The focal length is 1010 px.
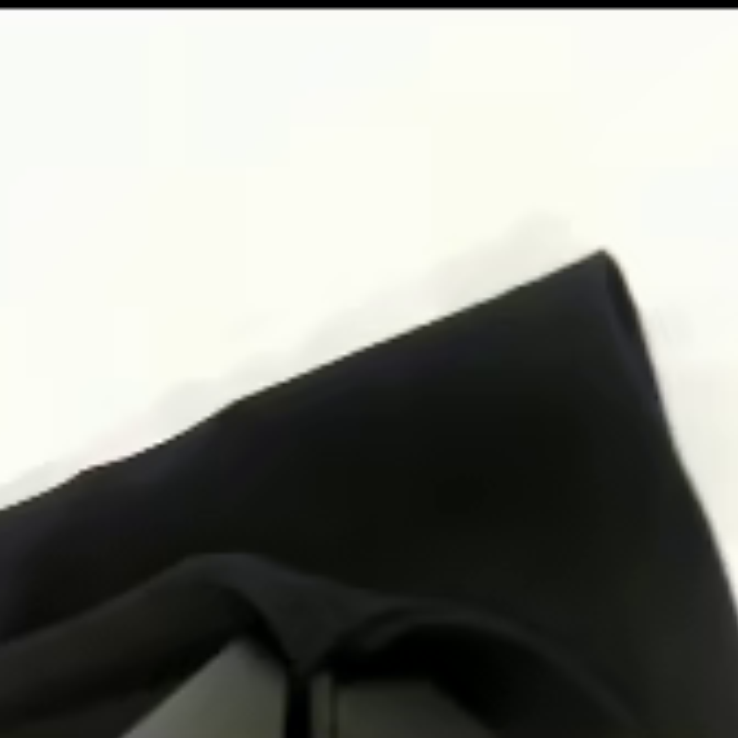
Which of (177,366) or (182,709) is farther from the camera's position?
(177,366)

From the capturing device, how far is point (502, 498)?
206 mm

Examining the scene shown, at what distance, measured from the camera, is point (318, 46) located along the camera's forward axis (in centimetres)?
23.4

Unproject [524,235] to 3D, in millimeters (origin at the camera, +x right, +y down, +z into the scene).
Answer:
(31, -27, 210)

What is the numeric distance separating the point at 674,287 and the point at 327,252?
76 millimetres

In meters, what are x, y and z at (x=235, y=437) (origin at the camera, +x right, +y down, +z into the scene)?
(-0.031, 0.016, 0.233)

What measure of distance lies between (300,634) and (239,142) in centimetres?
12.5

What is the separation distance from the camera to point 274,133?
0.784 ft

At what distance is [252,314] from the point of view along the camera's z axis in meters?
0.240

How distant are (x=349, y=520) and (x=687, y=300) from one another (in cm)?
8.2

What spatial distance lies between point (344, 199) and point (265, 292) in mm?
29

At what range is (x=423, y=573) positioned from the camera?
21.0 centimetres

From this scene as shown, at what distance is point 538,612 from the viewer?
19.9cm

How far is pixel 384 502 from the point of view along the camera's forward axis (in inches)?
8.48

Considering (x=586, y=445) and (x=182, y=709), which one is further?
(x=586, y=445)

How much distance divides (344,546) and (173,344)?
72 mm

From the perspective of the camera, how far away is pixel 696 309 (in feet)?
0.635

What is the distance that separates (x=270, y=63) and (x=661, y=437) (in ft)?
0.406

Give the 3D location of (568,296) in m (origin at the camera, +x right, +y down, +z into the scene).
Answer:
(0.040, -0.014, 0.205)

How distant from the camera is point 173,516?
9.26 inches

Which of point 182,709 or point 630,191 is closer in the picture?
point 182,709
